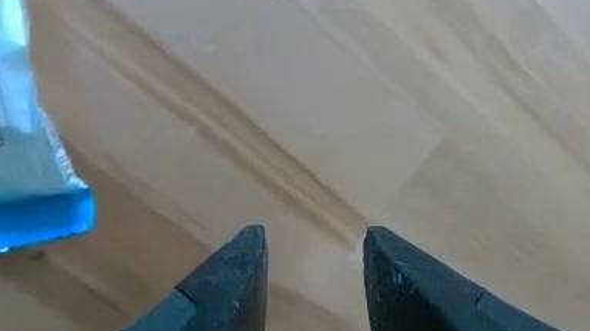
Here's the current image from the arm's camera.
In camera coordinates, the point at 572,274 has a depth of 165 millimetres.
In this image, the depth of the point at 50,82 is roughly 115 millimetres.
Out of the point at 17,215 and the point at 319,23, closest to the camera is the point at 17,215.
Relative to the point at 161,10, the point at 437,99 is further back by 23 millimetres.
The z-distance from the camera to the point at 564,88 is 151 millimetres.
